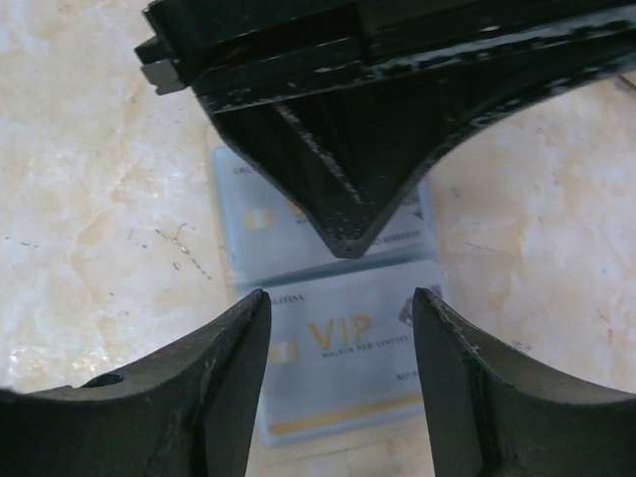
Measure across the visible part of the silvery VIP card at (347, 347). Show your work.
Real size ≈ 6.6 cm
Opposite edges: (335, 276), (362, 426)
Apparent size = √((362 - 335)² + (426 - 276)²) = 152 px
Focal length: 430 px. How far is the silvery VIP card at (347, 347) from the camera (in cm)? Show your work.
Depth = focal length · real size / apparent size = 430 · 6.6 / 152 = 18.7 cm
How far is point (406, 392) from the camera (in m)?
0.189
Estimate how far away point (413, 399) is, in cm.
19.0
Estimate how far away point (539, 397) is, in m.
0.062
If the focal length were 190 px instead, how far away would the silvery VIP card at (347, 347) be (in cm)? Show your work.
Depth = focal length · real size / apparent size = 190 · 6.6 / 152 = 8.2 cm
